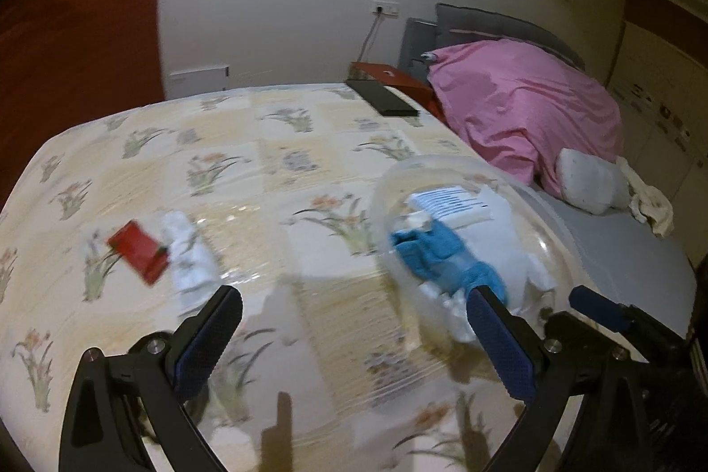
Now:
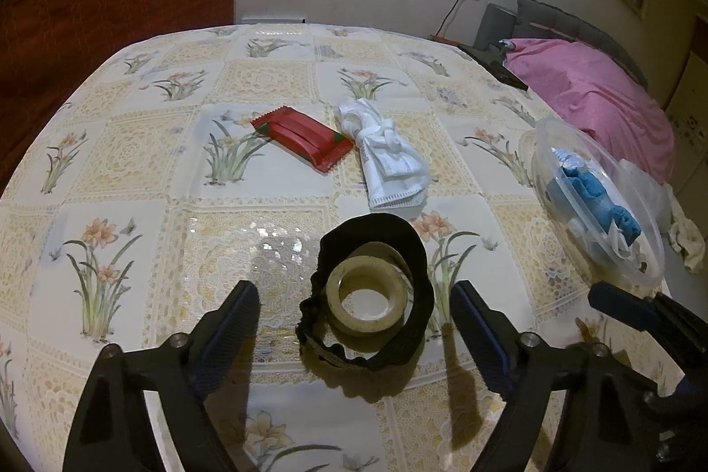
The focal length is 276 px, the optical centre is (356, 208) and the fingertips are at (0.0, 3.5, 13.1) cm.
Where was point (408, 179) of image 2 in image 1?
[199, 290]
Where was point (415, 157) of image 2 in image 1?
[206, 267]
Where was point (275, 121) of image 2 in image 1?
[122, 238]
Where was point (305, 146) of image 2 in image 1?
[138, 263]
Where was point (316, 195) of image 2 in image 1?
[142, 308]
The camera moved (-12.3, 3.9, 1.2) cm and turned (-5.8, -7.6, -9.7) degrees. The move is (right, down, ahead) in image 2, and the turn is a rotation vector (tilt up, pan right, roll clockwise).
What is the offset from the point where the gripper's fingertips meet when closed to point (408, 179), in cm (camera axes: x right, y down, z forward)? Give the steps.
In image 1: (199, 290)
Lens distortion: too large to triangulate
Depth ~ 16.2 cm
Right of the camera = (x - centre x) * depth / focal length = (408 - 356) * 16.2 / 276 = 3.1 cm
Down from the camera = (y - centre y) * depth / focal length = (179 - 208) * 16.2 / 276 = -1.7 cm
Offset = (right, down, depth) - fingertips = (3.1, -1.7, 16.2) - (0.0, 3.5, 13.1) = (3.1, -5.2, 3.1) cm
Between the fingers? no
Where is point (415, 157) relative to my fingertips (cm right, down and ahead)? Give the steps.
In image 1: (206, 267)
Lens distortion: too large to triangulate
Depth ~ 17.0 cm
Right of the camera ~ 3.8 cm
Down from the camera ~ -3.2 cm
Offset = (right, down, depth) - fingertips = (3.8, -3.2, 17.0) - (0.0, 3.5, 13.1) = (3.8, -6.7, 3.9) cm
Between the fingers? no
